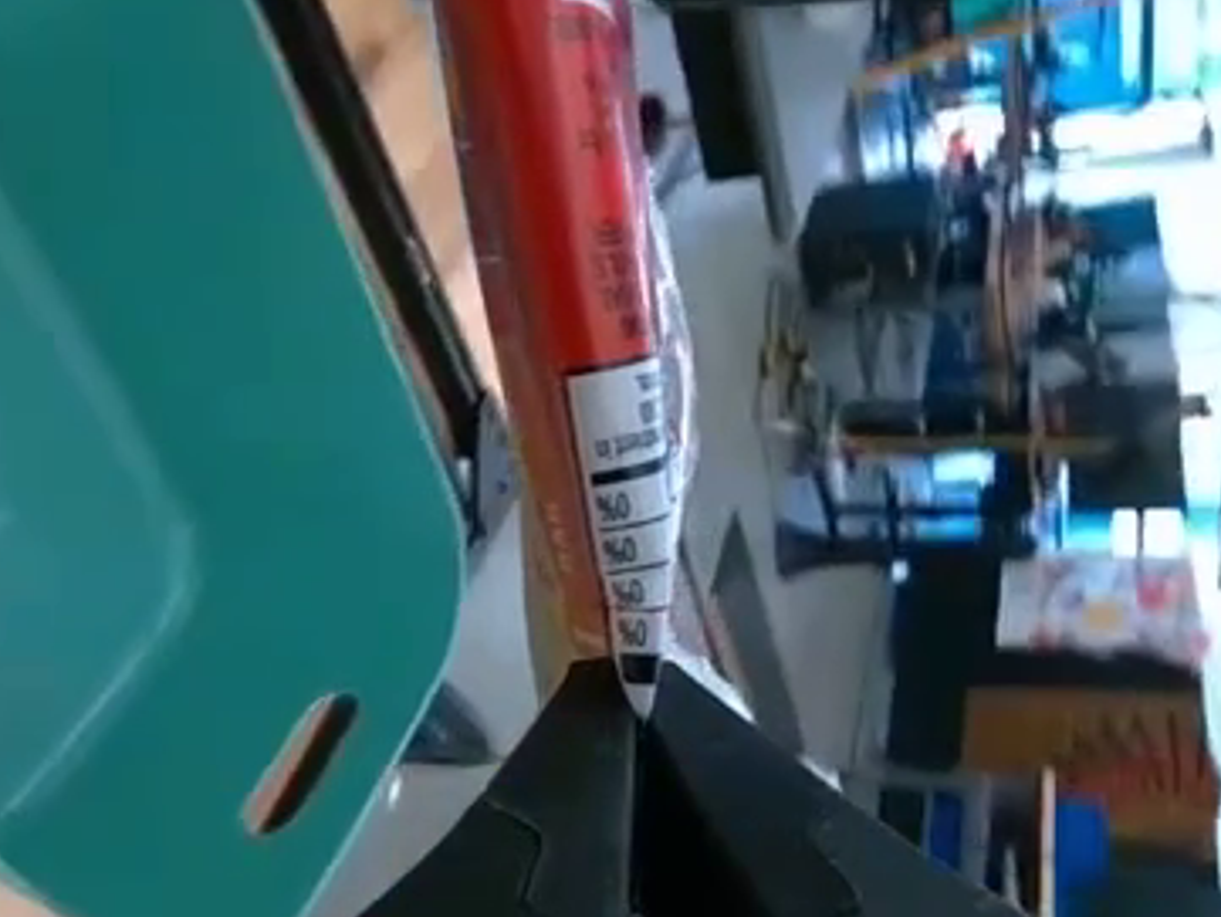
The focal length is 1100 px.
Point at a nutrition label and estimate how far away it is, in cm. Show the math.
Position in the image: (620, 404)
Endpoints: (613, 371), (659, 658)
Apparent size = sqrt((659 - 613)^2 + (658 - 371)^2) = 291 px
Physical size ≈ 2.6 cm
Distance = focal length * physical size / apparent size = 1100 * 2.6 / 291 = 9.8 cm
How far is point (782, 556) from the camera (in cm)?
418.0
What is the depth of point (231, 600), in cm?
41.7
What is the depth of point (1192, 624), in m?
4.54
